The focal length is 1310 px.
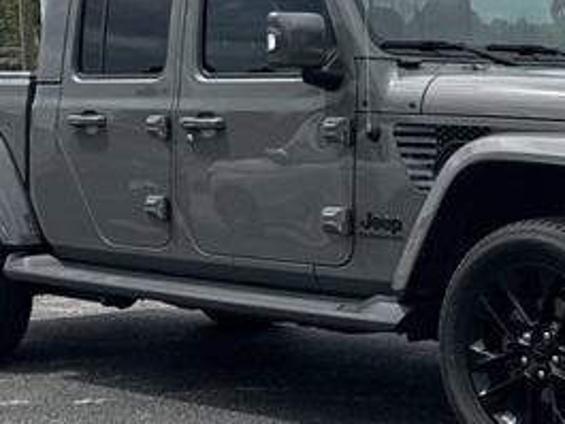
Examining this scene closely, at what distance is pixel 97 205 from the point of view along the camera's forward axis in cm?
609

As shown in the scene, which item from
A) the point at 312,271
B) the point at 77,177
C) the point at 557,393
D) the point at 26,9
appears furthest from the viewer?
the point at 26,9

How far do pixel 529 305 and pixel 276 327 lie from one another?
356cm

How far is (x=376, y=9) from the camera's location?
5.15 m

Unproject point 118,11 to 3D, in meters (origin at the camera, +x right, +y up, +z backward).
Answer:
(-0.74, 0.92, -6.14)

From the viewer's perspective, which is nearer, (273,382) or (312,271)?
(312,271)

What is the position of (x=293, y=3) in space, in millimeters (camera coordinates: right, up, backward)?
(45, 845, -5350)

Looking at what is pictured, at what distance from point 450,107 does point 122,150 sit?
181 cm

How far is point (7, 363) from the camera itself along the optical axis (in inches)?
271

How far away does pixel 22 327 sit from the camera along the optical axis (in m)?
6.76

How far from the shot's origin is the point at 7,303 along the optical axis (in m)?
6.58

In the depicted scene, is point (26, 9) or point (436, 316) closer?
point (436, 316)

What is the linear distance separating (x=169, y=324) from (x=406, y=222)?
140 inches

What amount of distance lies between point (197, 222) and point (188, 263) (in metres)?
0.20

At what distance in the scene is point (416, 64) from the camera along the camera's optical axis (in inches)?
197

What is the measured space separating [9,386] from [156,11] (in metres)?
1.90

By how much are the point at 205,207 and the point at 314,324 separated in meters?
0.79

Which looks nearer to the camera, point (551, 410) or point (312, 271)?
point (551, 410)

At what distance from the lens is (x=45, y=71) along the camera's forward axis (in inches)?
252

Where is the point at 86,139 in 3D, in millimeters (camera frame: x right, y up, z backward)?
(-882, 329, -6111)

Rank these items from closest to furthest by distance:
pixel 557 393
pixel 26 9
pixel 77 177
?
pixel 557 393 → pixel 77 177 → pixel 26 9

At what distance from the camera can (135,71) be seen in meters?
5.98

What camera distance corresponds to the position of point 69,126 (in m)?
6.19
